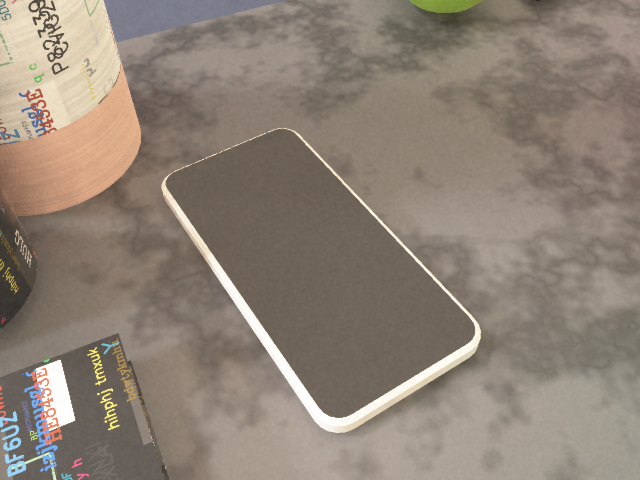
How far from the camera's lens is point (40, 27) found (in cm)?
23.9

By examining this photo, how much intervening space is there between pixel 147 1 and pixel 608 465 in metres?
0.606

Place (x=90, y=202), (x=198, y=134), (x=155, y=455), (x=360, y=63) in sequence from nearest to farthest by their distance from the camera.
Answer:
(x=155, y=455) < (x=90, y=202) < (x=198, y=134) < (x=360, y=63)

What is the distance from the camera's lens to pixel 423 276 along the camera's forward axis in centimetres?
25.5

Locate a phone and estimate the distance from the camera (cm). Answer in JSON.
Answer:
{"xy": [320, 278], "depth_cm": 25.5}

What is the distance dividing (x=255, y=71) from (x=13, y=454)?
0.739ft

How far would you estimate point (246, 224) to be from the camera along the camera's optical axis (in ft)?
0.900

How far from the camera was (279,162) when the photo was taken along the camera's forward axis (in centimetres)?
29.8

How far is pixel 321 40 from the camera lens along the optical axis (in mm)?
374

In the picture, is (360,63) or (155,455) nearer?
(155,455)

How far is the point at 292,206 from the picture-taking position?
0.919ft

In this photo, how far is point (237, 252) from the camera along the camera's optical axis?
26.5cm

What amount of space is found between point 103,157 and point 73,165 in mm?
14

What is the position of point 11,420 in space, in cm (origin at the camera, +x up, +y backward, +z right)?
(-5.6, -20.9, -9.5)

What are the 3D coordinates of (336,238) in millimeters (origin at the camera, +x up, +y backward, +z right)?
(1, -268, 7)

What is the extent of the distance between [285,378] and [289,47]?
204mm

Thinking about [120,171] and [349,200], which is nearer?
[349,200]

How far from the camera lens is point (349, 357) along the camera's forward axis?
233mm
